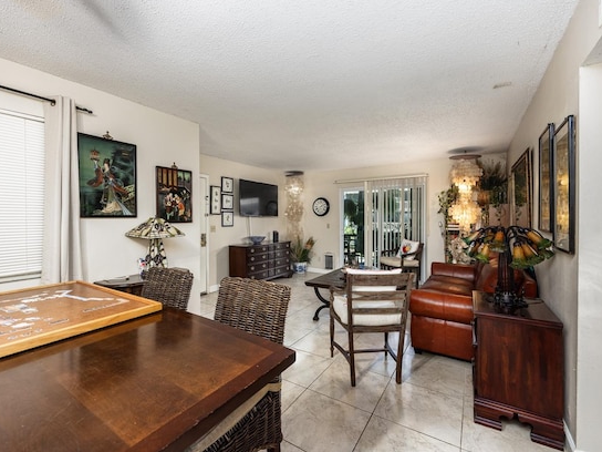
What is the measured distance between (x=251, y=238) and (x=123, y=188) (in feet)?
10.5

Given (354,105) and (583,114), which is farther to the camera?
(354,105)

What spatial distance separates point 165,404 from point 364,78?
253 centimetres

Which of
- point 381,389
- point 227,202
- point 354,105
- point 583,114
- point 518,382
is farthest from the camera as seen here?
point 227,202

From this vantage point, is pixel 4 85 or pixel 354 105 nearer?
pixel 4 85

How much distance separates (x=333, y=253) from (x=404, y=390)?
4569mm

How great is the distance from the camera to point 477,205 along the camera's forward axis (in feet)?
16.6

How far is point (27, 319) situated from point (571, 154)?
2.80 metres

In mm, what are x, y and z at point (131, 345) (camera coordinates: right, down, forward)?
(-648, 452, 1068)

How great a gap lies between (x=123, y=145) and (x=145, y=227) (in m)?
0.83

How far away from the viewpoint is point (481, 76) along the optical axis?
245 cm

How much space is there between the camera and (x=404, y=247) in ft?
18.0

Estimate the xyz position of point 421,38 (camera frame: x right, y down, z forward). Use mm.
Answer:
(769, -1213, 1909)

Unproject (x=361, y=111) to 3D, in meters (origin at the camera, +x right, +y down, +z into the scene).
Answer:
(0.63, -1.22, 3.12)

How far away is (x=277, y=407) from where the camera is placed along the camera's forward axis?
1.17m

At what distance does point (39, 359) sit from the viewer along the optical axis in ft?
3.09

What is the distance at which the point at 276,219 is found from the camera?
6.85m

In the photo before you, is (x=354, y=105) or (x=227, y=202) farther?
(x=227, y=202)

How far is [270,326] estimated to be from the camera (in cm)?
136

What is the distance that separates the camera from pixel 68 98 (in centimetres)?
236

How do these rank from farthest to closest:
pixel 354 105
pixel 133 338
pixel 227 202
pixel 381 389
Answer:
pixel 227 202 > pixel 354 105 > pixel 381 389 > pixel 133 338

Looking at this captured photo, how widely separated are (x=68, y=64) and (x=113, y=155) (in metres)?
0.78

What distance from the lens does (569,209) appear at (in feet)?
5.43
